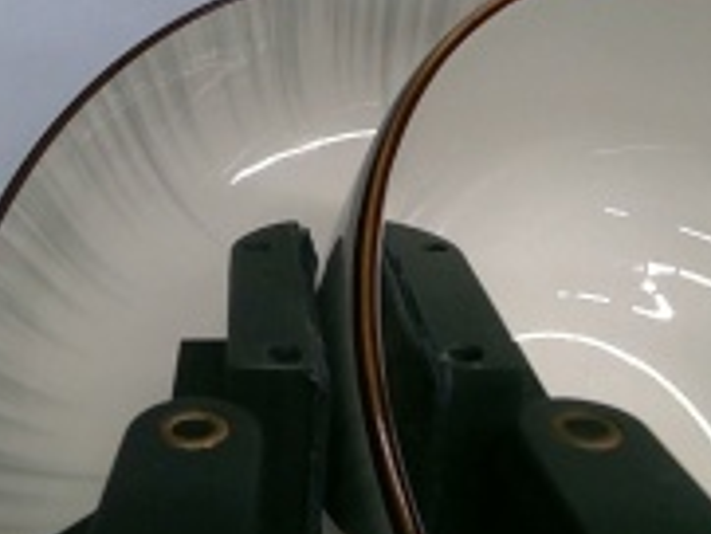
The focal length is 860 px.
Q: Estimate the distance that separates the spot at (665, 394) and the spot at (465, 221). Report lengths in cm.
A: 4.4 cm.
Q: Find the distance between the spot at (367, 92) and the spot at (76, 335). Report lengths in cm.
A: 7.4 cm.
Q: I want to know how far the spot at (465, 221) is from the camera. Report lengths in cm.
A: 13.3 cm.
Q: Please compute the straight-line distance between the spot at (657, 363) and the spot at (473, 119). Report lengths in cm.
A: 5.9 cm.
Q: I need to know: is the spot at (76, 335) over 26 cm from the camera?
A: No.
Q: What depth does the camera see the spot at (657, 363) at? Report lengths in cm.
A: 14.4 cm.
